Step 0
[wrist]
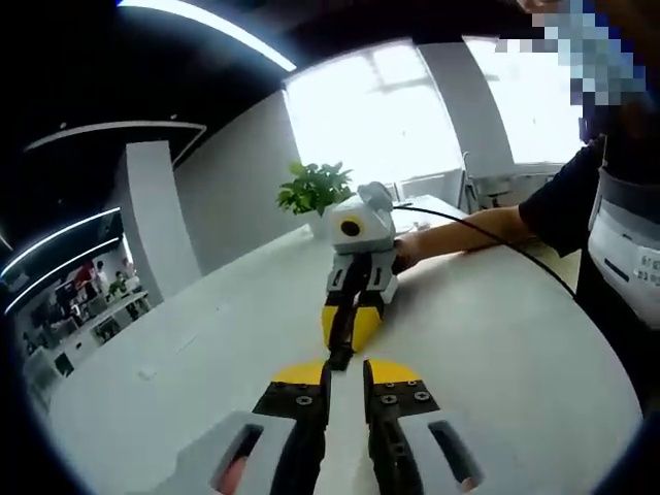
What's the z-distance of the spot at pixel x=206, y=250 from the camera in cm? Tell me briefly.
311.8cm from the camera.
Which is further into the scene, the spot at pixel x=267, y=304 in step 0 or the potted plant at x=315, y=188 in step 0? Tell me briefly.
the potted plant at x=315, y=188 in step 0
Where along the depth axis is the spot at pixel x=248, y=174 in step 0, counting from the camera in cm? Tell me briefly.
249.6cm.
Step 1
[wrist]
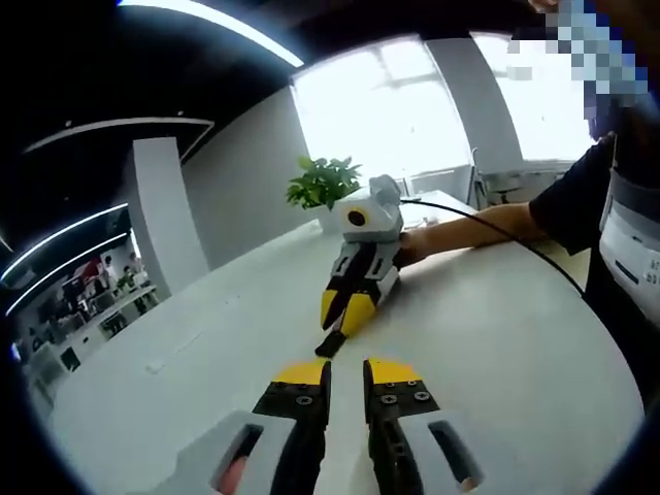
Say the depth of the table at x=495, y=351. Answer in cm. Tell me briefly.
That's 14.8cm.
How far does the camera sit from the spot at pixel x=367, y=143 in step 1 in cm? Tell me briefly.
Depth: 207.4cm.
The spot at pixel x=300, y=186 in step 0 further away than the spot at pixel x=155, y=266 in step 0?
no
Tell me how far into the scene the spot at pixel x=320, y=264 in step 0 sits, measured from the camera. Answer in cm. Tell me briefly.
Depth: 59.5cm.
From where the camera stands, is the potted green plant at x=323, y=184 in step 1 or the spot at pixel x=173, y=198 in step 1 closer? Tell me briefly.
The potted green plant at x=323, y=184 in step 1, it seems.
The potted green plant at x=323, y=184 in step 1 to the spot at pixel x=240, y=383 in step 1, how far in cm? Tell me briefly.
I get 82.9cm.
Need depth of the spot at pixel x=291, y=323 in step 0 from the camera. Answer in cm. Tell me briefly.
32.3cm from the camera.
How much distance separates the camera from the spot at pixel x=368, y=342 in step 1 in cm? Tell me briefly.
It's roughly 22.8cm from the lens.
